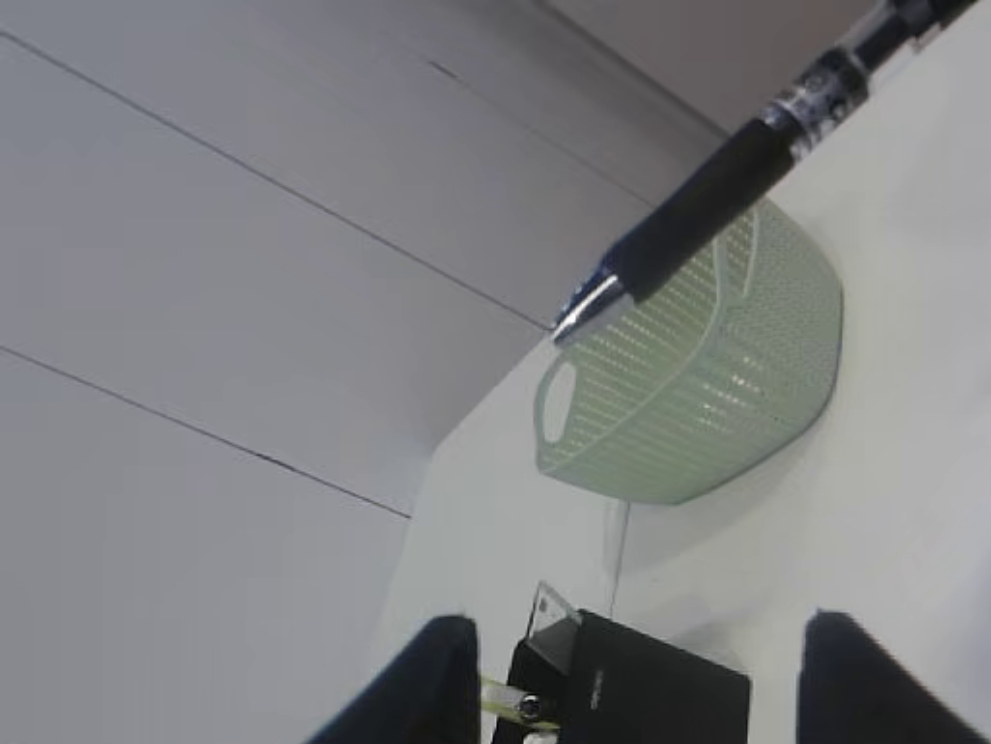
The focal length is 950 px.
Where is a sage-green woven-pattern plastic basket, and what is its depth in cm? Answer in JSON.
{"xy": [715, 372], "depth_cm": 48.7}
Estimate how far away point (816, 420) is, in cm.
53.0
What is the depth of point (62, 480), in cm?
103.3
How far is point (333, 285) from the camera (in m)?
1.300
